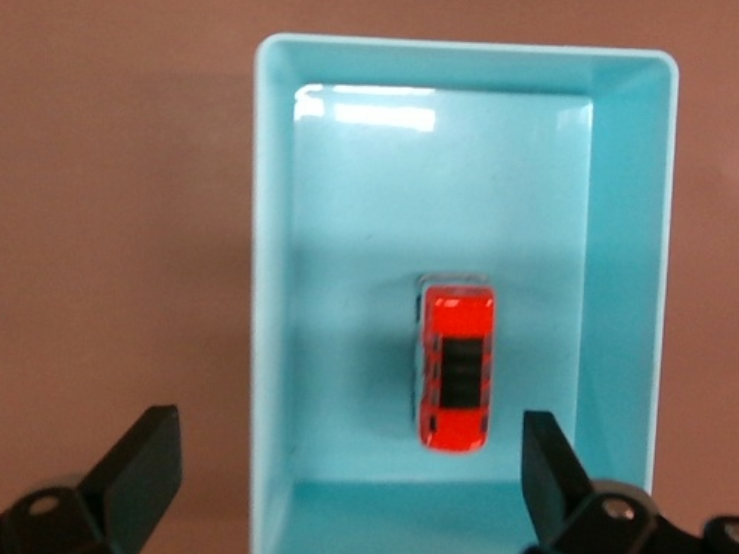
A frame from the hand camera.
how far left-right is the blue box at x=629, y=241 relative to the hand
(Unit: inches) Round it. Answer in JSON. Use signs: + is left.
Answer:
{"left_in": -6}
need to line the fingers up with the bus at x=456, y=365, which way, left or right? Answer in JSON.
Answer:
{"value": "right"}
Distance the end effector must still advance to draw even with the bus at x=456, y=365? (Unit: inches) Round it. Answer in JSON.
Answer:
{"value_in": 8}
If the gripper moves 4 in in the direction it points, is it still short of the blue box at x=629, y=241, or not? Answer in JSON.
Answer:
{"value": true}
